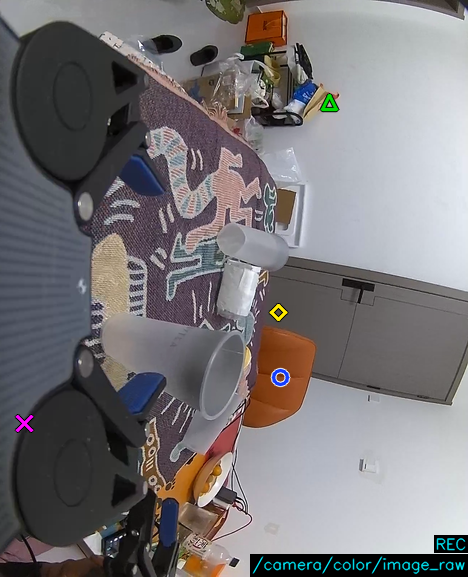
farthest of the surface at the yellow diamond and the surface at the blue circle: The surface at the yellow diamond.
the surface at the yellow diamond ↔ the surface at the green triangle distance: 161.5 cm.
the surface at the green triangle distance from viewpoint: 150.9 cm.
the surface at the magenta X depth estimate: 3.6 cm.
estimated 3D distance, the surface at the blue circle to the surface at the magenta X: 108.2 cm.
